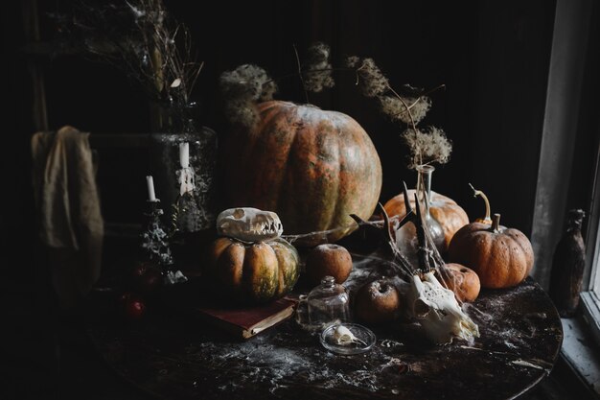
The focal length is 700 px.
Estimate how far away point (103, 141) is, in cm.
235.0
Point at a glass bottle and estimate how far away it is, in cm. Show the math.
Pixel: (568, 266)
Endpoints: (563, 317), (575, 209)
Size in the image = sqrt((575 - 563)**2 + (317 - 209)**2) = 109 px
Actual size ~ 27.7 cm
Distance = focal length * actual size / size in the image = 700 * 27.7 / 109 = 177.9 cm
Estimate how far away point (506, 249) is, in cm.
159.2
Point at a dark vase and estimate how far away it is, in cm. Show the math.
Pixel: (167, 181)
Endpoints: (176, 108), (192, 264)
Size in the image = sqrt((192 - 176)**2 + (264 - 108)**2) = 157 px
Actual size ~ 39.5 cm
Distance = focal length * actual size / size in the image = 700 * 39.5 / 157 = 176.1 cm
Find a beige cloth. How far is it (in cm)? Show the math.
Pixel: (68, 210)
Endpoints: (58, 129), (76, 304)
Size in the image = sqrt((76 - 58)**2 + (304 - 129)**2) = 176 px
Actual size ~ 57.9 cm
Distance = focal length * actual size / size in the image = 700 * 57.9 / 176 = 230.3 cm
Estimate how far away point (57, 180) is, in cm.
227.3
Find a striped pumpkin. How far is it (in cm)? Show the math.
Pixel: (253, 269)
Endpoints: (206, 265), (299, 272)
Size in the image = sqrt((299 - 206)**2 + (272 - 265)**2) = 93 px
Actual size ~ 19.6 cm
Distance = focal length * actual size / size in the image = 700 * 19.6 / 93 = 147.5 cm
